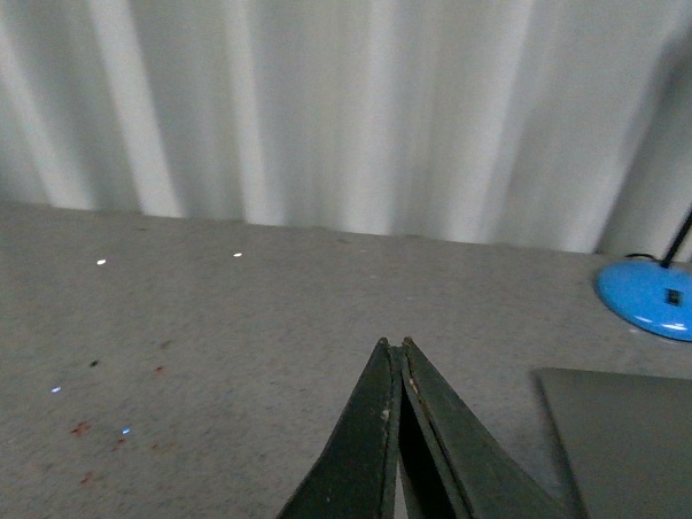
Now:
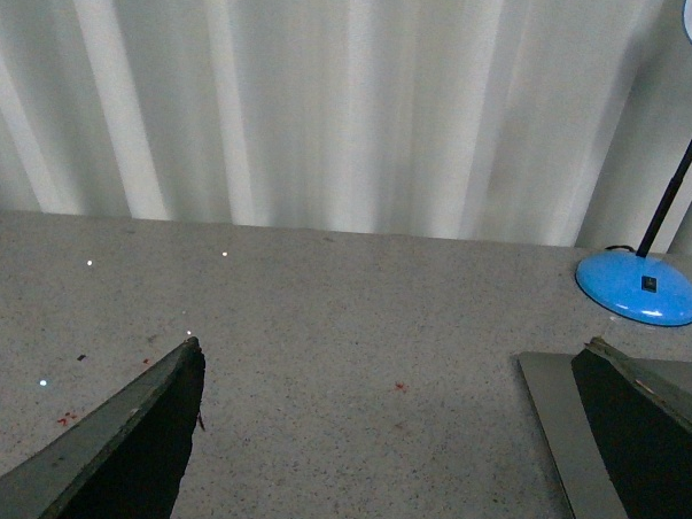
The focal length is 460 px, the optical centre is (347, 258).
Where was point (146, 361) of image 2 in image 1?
[159, 369]
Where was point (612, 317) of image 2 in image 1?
[633, 330]
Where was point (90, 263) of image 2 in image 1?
[101, 262]
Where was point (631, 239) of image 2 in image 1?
[653, 247]
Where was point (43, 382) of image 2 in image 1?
[55, 390]
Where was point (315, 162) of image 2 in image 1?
[330, 162]
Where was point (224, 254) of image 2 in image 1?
[236, 255]
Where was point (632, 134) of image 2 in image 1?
[659, 140]
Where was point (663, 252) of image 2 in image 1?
[687, 260]
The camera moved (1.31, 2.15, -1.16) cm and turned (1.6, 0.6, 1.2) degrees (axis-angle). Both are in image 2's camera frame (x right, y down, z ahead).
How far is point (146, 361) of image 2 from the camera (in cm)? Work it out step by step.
Match in image 1: (159, 369)
Lens distortion: small
Without the rotation = (159, 369) rotated by (-1.6, -0.6, -1.2) degrees = (154, 387)
Shift in y = 387 - 361 = 26 px
Pixels from centre = 387 - 258 = 129 px
Depth = (focal length × move down - pixels from centre × move ahead) / shift = (460 × 2.15 - 129 × (-1.16)) / 26 = (989 - (-149.64)) / 26 = 1138.64 / 26 = 43.8 cm
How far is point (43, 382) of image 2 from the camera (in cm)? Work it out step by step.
Match in image 1: (55, 390)
Lens distortion: small
Without the rotation = (55, 390) rotated by (-1.6, -0.6, -1.2) degrees = (49, 411)
Shift in y = 411 - 382 = 29 px
Pixels from centre = 411 - 258 = 153 px
Depth = (focal length × move down - pixels from centre × move ahead) / shift = (460 × 2.15 - 153 × (-1.16)) / 29 = (989 - (-177.48)) / 29 = 1166.48 / 29 = 40.2 cm
